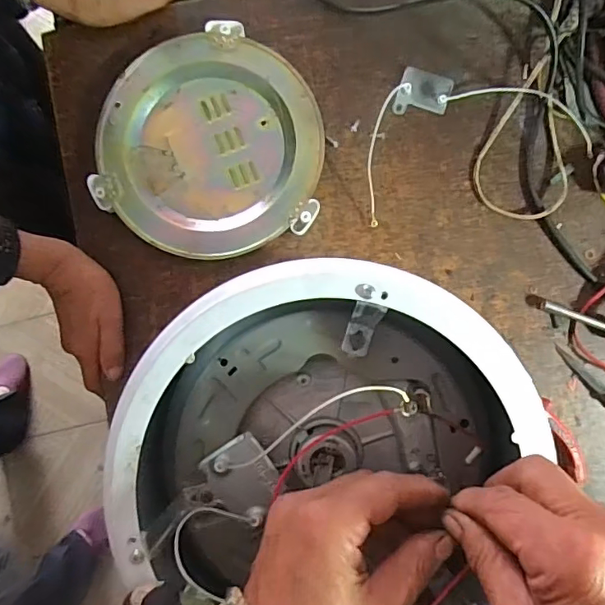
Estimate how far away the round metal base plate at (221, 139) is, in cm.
46.7
